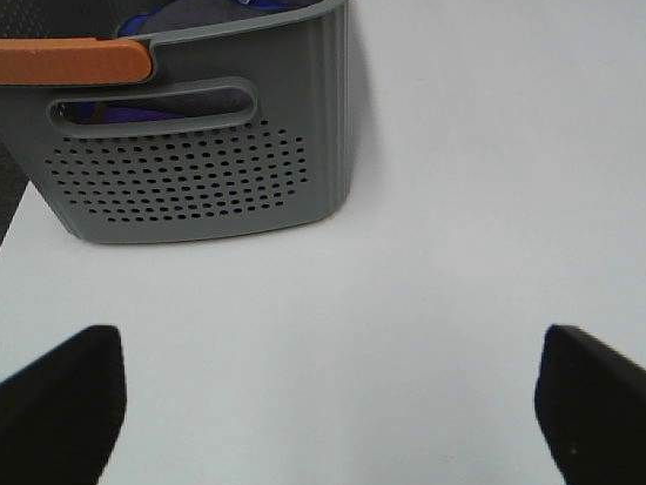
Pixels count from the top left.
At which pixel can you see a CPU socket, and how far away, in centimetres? The camera can't see the CPU socket from here.
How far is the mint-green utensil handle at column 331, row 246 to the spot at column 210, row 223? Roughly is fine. I don't see any mint-green utensil handle in this image.
Along the viewing direction, how far away is the spot at column 96, row 133? Roughly is fine. Roughly 34 centimetres
Which one is closer to the lens, the spot at column 75, row 42 or the spot at column 130, row 315, in this image? The spot at column 75, row 42
Give the depth of the orange handle relative to the camera. Roughly is fine. Roughly 29 centimetres
